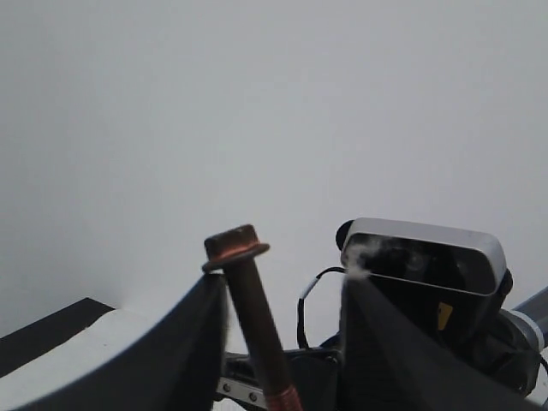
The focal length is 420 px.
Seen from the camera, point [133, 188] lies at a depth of 74 cm.
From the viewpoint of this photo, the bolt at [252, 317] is 11 cm away.
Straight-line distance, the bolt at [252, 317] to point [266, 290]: 61 cm.
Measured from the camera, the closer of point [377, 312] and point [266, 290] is point [377, 312].
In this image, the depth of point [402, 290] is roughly 21 cm.
